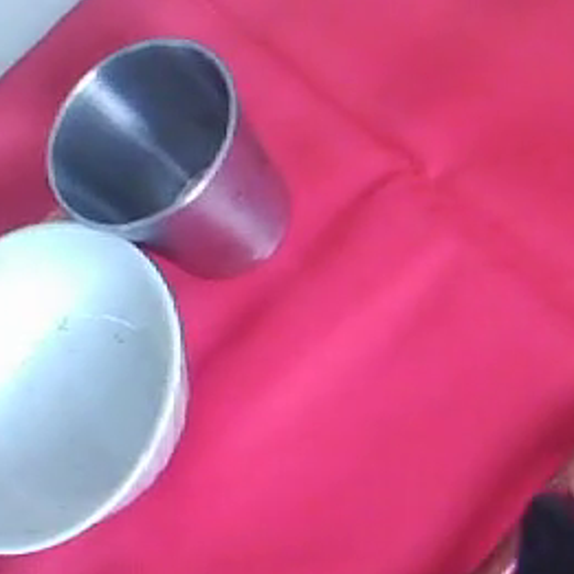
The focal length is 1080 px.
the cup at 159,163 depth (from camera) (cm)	45.2
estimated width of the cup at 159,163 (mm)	74
